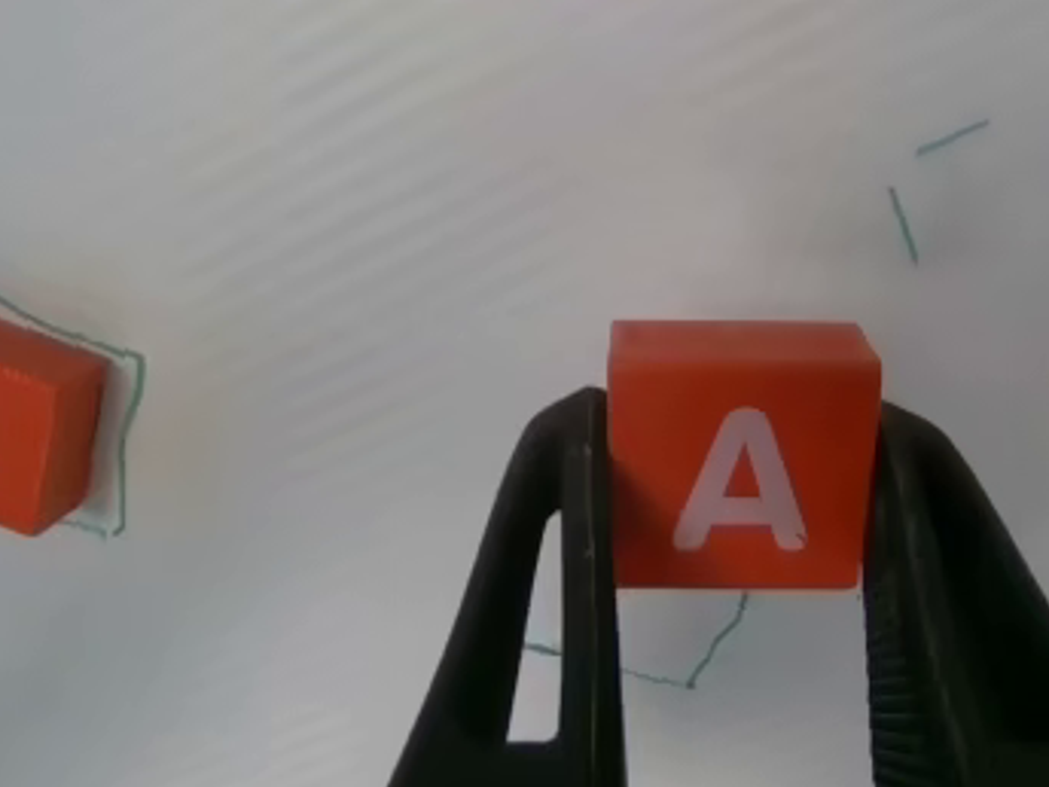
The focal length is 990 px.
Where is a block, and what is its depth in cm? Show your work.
Position in the image: (739, 395)
Edge pixels: (744, 321), (744, 587)
Apparent size = 587 - 321 = 266 px
Physical size: about 3.1 cm
Depth = focal length * physical size / apparent size = 990 * 3.1 / 266 = 11.5 cm
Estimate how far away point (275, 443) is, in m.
0.171
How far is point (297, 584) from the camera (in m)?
0.181
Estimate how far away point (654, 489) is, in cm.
11.2
